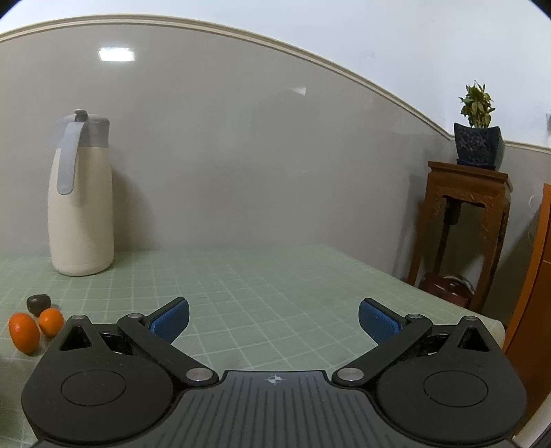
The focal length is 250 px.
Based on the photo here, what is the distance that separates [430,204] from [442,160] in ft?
1.381

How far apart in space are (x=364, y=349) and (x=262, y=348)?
0.117 metres

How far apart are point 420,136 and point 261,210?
2.514ft

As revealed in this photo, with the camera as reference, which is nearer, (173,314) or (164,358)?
(164,358)

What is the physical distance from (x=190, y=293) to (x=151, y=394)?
32.9 cm

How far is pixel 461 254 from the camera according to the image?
98.7 cm

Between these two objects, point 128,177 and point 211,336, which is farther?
point 128,177

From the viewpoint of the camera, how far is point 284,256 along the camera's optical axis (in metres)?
0.584

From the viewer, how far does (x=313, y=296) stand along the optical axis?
15.67 inches

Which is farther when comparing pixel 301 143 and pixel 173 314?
pixel 301 143

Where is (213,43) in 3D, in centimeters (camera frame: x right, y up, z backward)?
(-14.2, 45.1, -46.9)

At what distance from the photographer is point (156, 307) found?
0.995 ft

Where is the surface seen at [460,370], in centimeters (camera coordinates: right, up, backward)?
(4.9, -3.5, -4.8)

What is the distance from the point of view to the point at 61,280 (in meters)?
0.305

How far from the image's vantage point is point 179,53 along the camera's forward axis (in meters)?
0.441

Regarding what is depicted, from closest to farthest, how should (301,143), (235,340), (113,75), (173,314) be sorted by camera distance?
(173,314) → (235,340) → (113,75) → (301,143)

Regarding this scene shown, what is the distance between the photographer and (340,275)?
0.499m

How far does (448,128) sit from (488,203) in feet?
2.066

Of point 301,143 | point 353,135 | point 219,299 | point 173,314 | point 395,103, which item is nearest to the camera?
point 173,314

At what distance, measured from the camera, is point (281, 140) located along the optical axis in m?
0.610

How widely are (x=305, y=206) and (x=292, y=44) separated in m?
0.468

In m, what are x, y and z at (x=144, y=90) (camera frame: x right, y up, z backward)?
(-0.274, 0.308, -0.432)

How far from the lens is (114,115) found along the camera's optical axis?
0.416 meters
